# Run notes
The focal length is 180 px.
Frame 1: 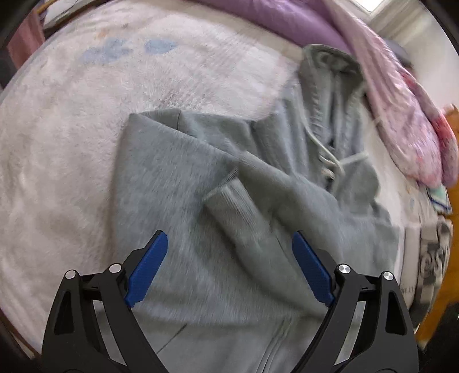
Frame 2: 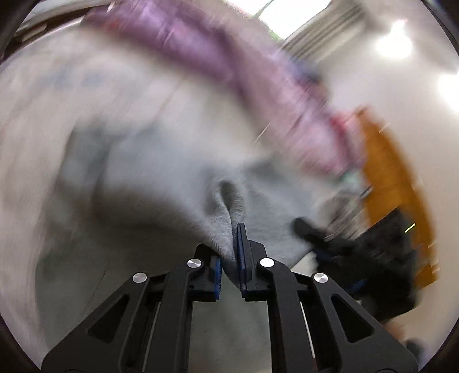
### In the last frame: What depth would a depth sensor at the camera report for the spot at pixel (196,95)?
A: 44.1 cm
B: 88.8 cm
A

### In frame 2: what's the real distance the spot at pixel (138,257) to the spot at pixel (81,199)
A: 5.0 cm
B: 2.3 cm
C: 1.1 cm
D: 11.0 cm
D

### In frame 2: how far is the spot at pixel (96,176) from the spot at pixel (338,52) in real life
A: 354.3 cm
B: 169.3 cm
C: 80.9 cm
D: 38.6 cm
A

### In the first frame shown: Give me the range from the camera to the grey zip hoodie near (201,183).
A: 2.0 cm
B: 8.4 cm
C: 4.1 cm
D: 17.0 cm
D

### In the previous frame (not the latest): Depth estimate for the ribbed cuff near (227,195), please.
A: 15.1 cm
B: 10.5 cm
A

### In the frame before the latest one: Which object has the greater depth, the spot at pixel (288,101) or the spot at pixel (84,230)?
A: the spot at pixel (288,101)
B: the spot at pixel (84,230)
A

